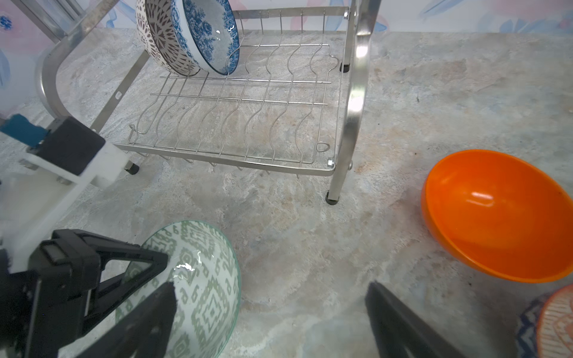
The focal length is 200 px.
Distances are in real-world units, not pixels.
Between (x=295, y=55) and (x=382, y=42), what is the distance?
16.2cm

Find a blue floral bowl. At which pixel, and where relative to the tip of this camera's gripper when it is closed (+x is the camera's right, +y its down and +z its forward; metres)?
[207, 34], offset (-0.107, -0.270, 0.230)

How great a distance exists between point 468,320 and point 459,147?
191 millimetres

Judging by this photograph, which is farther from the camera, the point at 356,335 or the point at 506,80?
the point at 506,80

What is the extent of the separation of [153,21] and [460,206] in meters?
0.425

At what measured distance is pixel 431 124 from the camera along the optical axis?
28.5cm

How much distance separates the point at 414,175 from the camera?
25.9 centimetres

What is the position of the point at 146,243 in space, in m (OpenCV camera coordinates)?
(-0.130, 0.062, 0.206)

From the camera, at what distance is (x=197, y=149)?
32.3 centimetres

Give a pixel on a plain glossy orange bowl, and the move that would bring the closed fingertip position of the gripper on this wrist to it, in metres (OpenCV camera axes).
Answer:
(495,216), offset (0.223, -0.016, 0.106)

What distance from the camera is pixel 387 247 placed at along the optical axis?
23.0cm

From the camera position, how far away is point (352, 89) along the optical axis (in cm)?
14.5

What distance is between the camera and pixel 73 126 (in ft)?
0.453

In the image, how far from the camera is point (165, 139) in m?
0.343

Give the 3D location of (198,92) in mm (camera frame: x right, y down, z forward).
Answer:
(-144, -154, 383)

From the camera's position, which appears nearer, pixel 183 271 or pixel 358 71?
pixel 358 71

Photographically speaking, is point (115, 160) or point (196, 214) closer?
point (115, 160)

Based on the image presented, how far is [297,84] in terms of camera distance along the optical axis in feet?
1.170

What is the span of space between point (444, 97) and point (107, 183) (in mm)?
429
